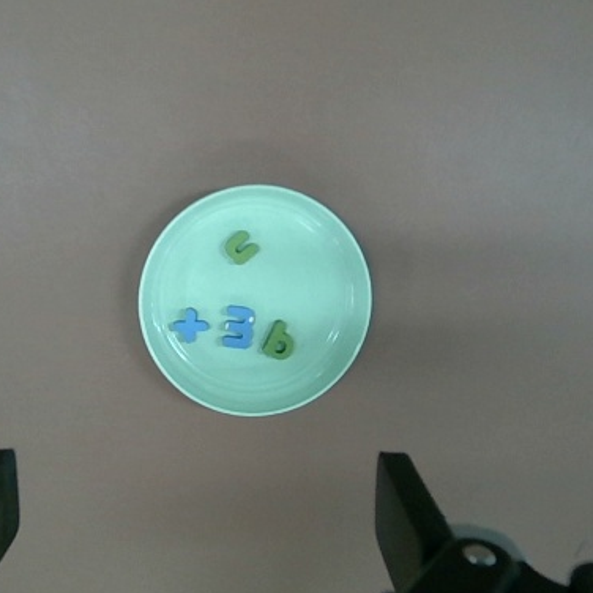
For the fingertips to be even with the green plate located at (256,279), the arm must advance 380 mm.
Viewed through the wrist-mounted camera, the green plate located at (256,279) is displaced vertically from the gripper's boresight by 8 mm up.
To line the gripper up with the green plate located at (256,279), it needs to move 28 mm to the right.
